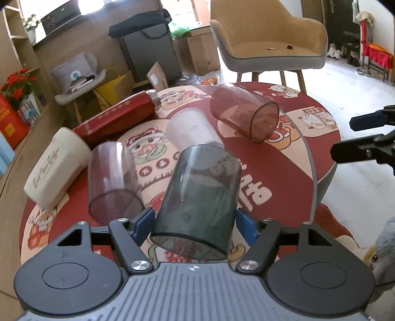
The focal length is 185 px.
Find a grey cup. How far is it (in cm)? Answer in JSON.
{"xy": [198, 200], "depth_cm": 12.6}
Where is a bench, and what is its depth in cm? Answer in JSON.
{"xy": [284, 173], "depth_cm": 21.1}
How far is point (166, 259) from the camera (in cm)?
16.8
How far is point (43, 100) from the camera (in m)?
1.18
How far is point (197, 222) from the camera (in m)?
0.12
